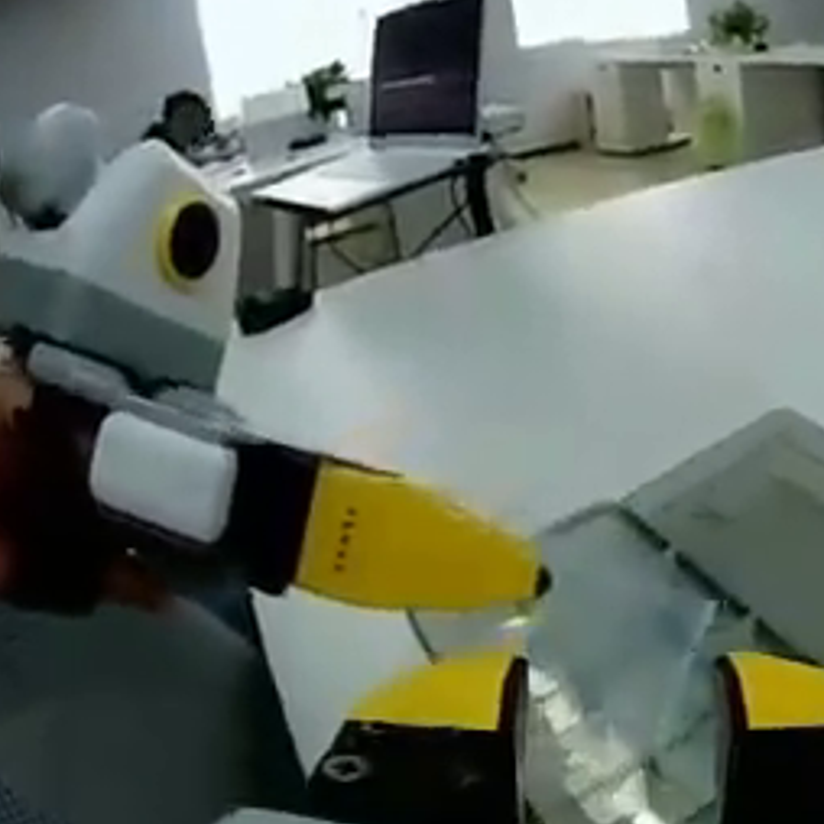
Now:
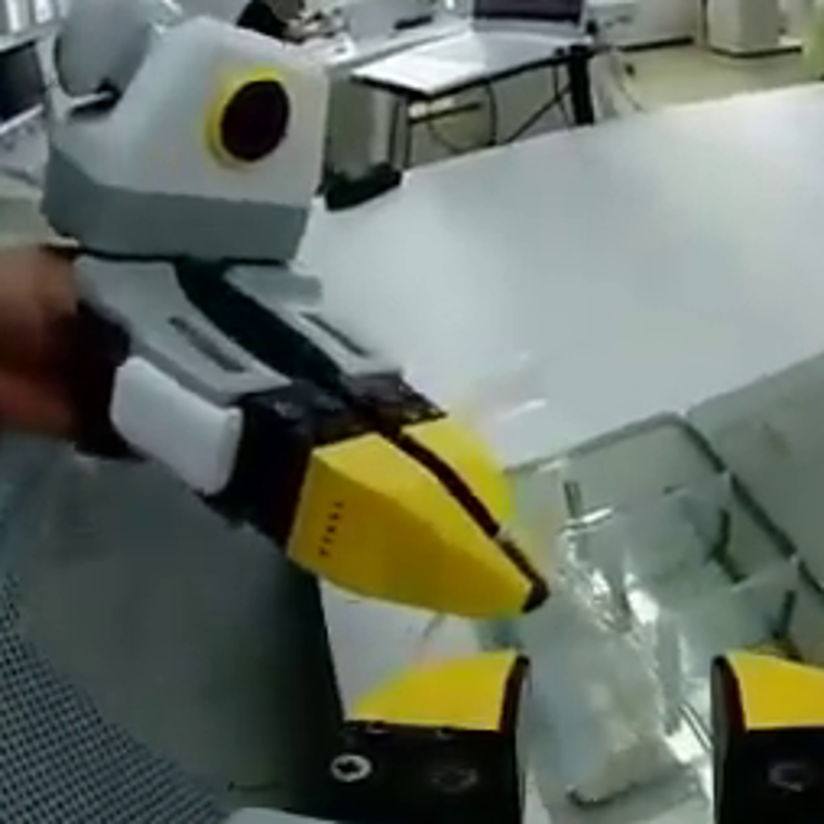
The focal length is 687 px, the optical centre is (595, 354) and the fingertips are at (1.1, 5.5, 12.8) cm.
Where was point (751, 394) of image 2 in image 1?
[682, 474]
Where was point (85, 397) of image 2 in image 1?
[29, 525]
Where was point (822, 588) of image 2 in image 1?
[781, 639]
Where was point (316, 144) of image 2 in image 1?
[233, 267]
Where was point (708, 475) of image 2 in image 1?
[652, 554]
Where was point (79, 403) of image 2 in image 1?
[16, 543]
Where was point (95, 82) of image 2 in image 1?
[39, 206]
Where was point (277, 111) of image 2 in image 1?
[209, 232]
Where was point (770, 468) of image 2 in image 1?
[711, 540]
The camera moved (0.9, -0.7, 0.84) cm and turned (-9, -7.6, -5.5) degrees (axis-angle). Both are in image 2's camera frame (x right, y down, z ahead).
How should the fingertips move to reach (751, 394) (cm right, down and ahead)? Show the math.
Match in image 1: (682, 474)
Lens distortion: too large to triangulate
Depth: about 34.5 cm
Right of the camera: about 8.0 cm
Down from the camera: about 2.0 cm
Offset = (right, down, depth) - fingertips = (8.0, 2.0, 34.5) - (1.1, 5.5, 12.8) = (6.9, -3.5, 21.7) cm
Would closing now pinch that exact spot? no
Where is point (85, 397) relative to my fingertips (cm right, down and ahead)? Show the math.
Match in image 1: (29, 525)
Lens distortion: too large to triangulate
Depth: about 15.7 cm
Right of the camera: about -14.7 cm
Down from the camera: about 1.2 cm
Offset = (right, down, depth) - fingertips = (-14.7, 1.2, 15.7) - (1.1, 5.5, 12.8) = (-15.8, -4.3, 2.9) cm
Would closing now pinch that exact spot? no
